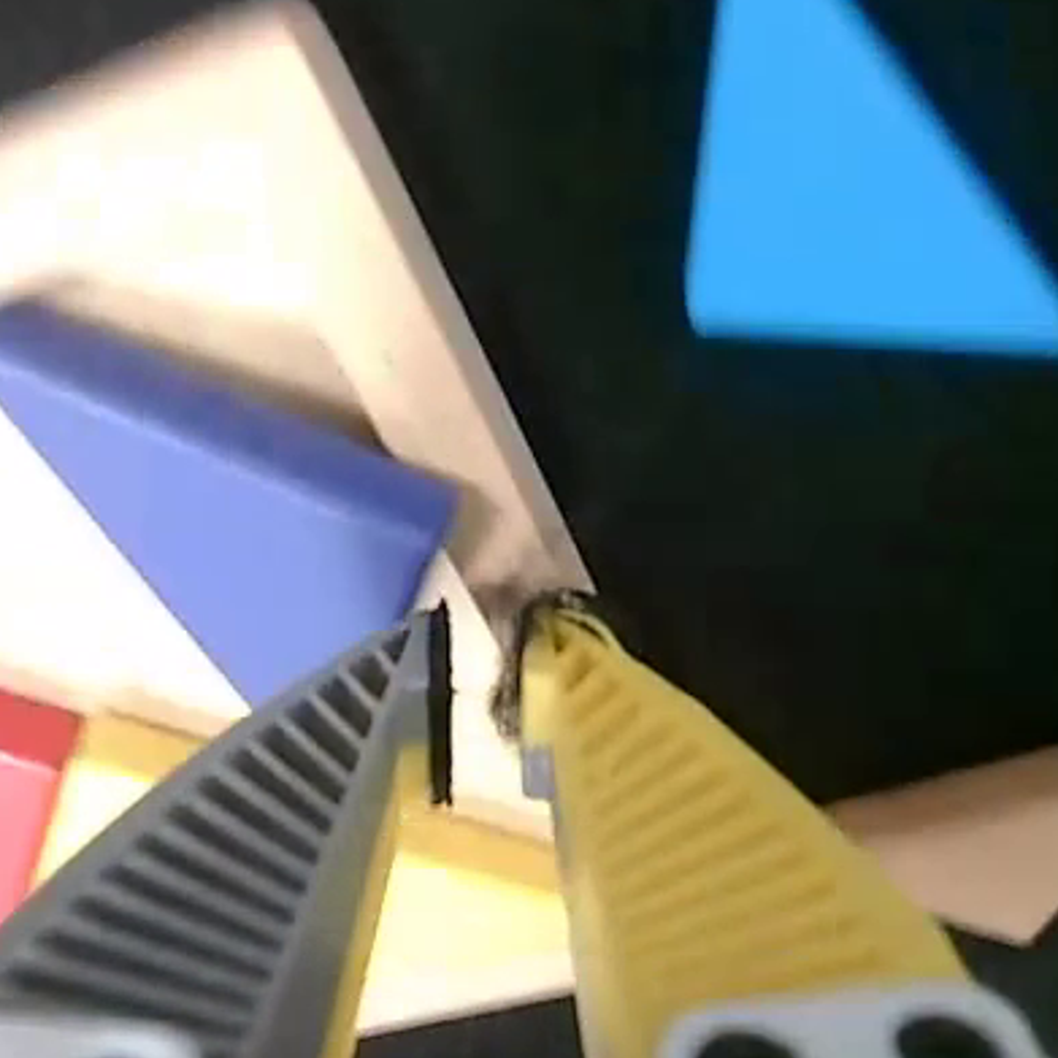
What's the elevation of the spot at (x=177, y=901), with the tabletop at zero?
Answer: Roughly 4.4 centimeters.
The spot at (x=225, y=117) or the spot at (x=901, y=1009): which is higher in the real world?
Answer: The spot at (x=901, y=1009).
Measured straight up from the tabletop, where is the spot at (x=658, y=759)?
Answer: Roughly 2.5 centimeters.
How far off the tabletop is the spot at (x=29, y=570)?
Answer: Roughly 0.0 centimeters.
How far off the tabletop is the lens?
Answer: Roughly 9.6 centimeters.
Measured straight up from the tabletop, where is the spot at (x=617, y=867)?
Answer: Roughly 3.7 centimeters.
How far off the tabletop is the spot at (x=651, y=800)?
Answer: Roughly 3.0 centimeters.
